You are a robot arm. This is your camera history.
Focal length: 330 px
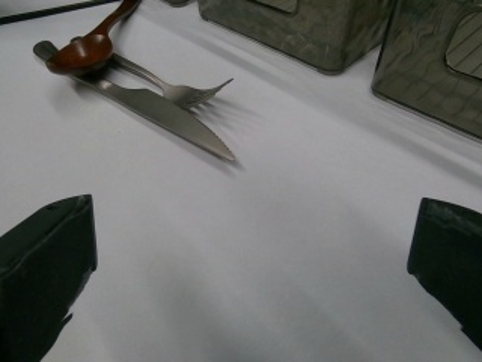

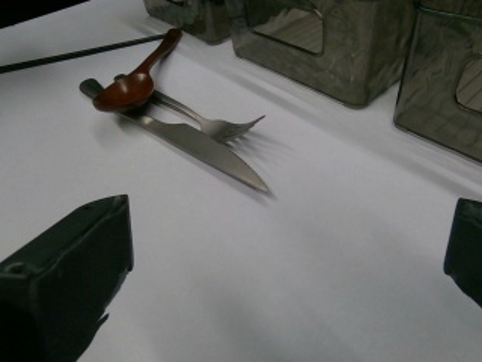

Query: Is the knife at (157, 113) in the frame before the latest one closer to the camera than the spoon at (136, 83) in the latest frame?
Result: Yes.
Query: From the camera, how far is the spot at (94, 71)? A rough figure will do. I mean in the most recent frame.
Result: 13 in.
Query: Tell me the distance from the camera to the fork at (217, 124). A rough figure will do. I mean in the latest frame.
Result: 10 in.
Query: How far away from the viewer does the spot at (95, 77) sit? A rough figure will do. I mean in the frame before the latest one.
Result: 9 in.
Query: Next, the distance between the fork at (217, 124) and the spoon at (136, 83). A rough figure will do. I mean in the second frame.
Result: 3 in.
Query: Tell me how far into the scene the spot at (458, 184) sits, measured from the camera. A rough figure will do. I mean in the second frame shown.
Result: 7 in.
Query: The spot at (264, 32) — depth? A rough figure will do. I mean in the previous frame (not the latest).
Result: 10 in.
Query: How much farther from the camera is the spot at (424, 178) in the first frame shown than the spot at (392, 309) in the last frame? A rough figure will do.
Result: 1 in.
